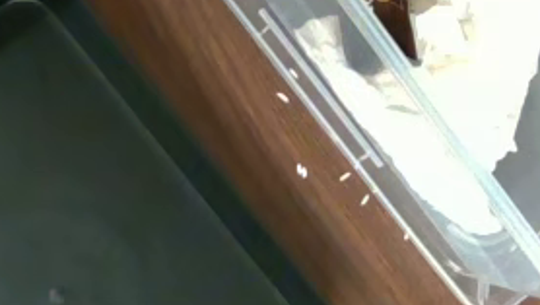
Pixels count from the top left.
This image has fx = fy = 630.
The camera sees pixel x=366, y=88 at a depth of 32.1 centimeters.
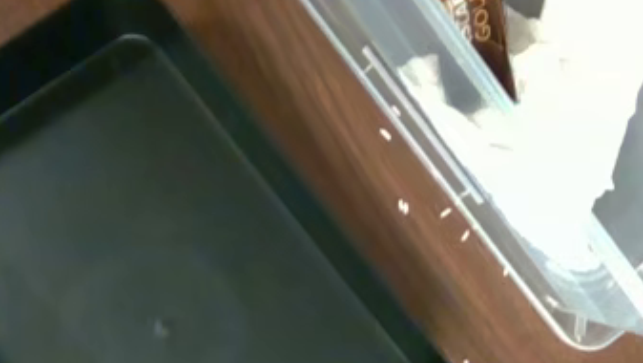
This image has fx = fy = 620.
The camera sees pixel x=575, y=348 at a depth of 33.9 centimeters.
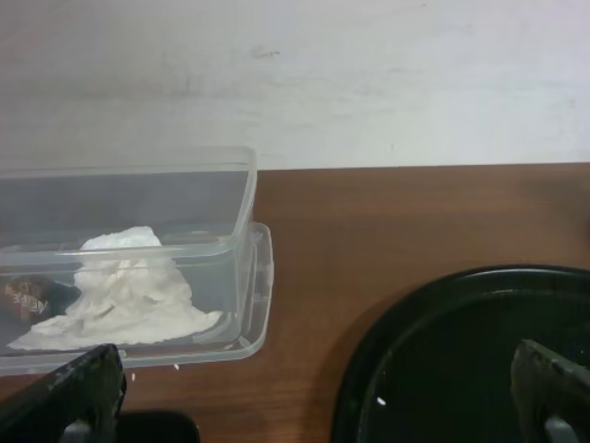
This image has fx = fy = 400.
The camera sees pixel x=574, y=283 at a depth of 34.3 centimeters.
